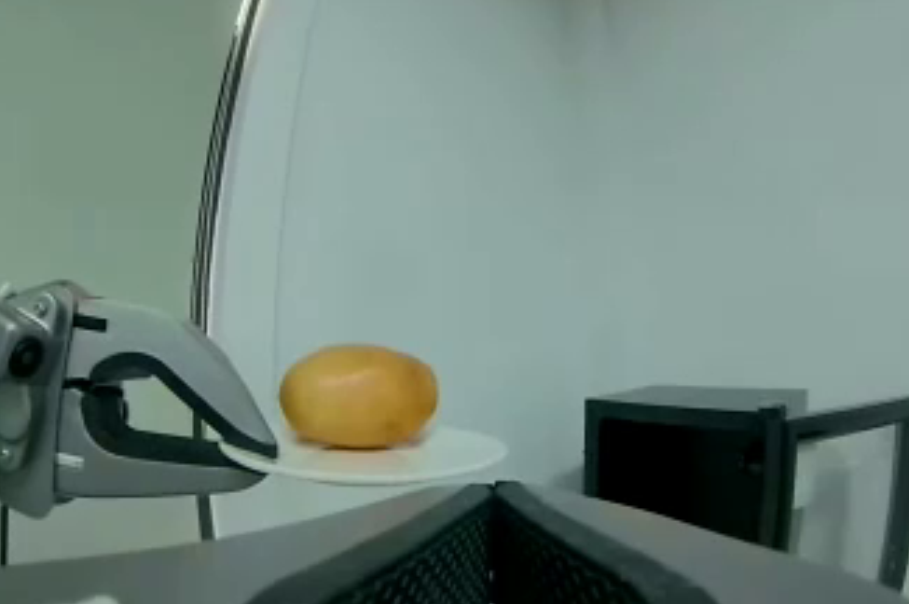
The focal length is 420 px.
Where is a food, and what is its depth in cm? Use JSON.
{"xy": [359, 398], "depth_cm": 21.0}
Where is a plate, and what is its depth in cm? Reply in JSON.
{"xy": [359, 468], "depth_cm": 17.0}
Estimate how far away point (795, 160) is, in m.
0.94
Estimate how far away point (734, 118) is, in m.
1.06
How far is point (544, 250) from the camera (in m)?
1.19
